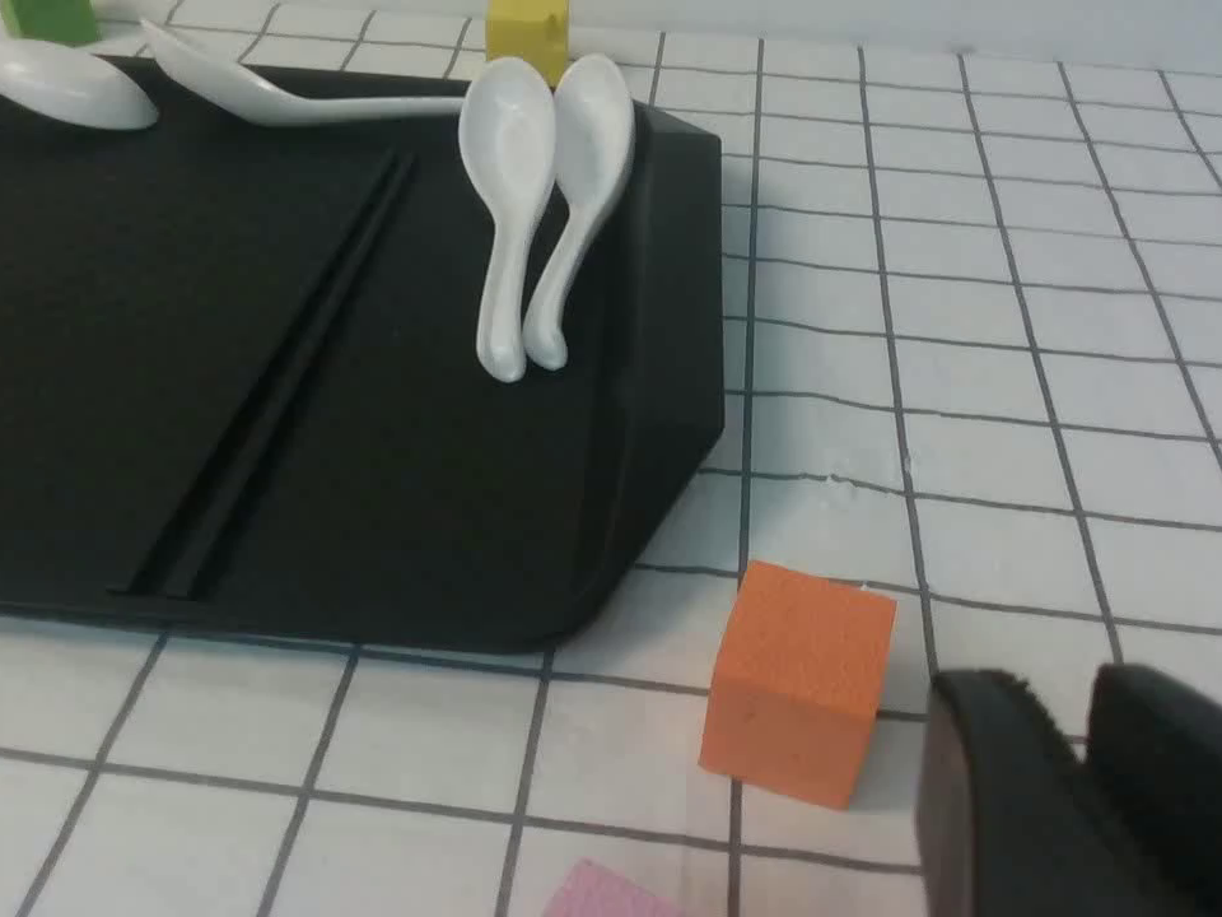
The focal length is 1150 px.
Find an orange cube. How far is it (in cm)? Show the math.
Position in the image: (796, 694)
Opposite edges: (769, 790), (824, 578)
Span in the image = √((824 - 769)² + (790 - 578)²) = 219 px
True span ≈ 4.8 cm
Distance = focal length · true span / span in the image = 1150 · 4.8 / 219 = 25.2 cm
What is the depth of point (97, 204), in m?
0.424
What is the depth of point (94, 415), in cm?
34.0
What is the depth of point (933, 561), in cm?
31.0
